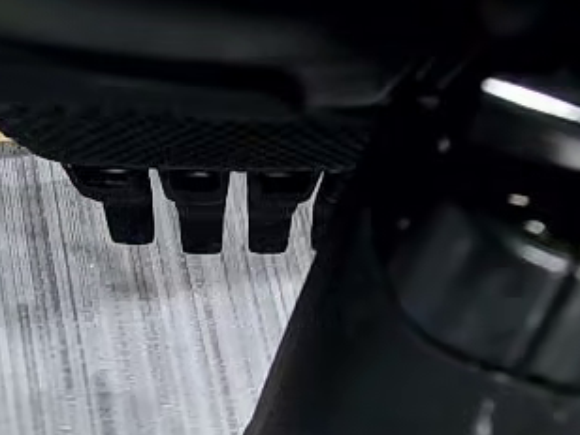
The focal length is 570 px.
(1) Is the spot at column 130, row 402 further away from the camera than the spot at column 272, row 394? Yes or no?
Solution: Yes
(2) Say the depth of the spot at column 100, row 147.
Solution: 3.2 in
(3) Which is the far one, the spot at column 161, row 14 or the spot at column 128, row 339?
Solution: The spot at column 128, row 339
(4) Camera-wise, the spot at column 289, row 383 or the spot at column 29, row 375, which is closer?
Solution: The spot at column 289, row 383
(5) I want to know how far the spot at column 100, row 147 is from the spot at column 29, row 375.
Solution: 23.6 in
